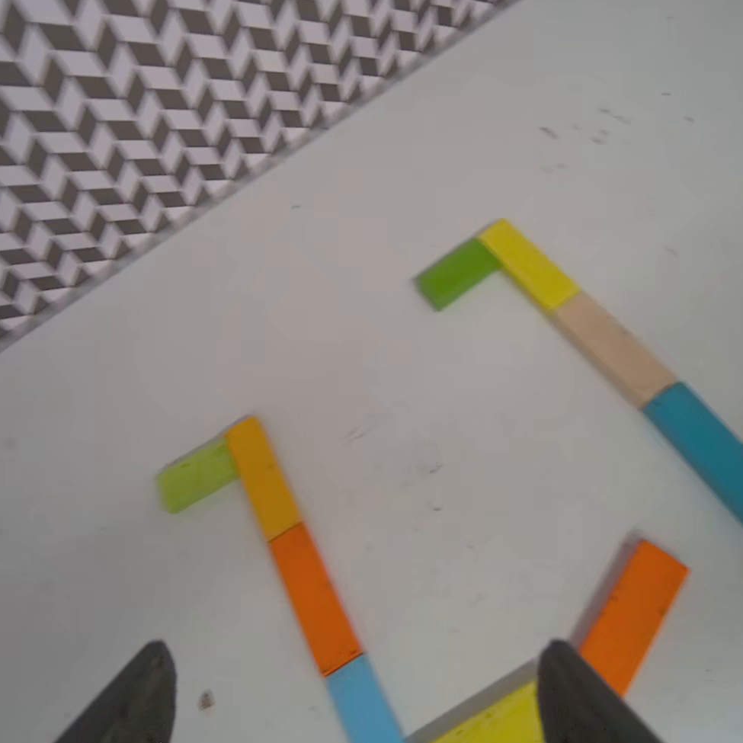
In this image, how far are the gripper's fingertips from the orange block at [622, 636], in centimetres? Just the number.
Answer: 27.2
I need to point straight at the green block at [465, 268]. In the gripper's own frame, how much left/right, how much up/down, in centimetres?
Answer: right: 10.9, down: 3.4
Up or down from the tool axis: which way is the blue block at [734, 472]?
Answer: down
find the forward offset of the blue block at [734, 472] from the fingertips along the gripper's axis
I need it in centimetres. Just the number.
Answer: 18.5
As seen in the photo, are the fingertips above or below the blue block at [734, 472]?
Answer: below
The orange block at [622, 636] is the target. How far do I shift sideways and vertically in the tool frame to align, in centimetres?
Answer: right: 16.5, down: 17.2
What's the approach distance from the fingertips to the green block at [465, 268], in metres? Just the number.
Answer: 0.331
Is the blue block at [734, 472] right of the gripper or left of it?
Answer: right
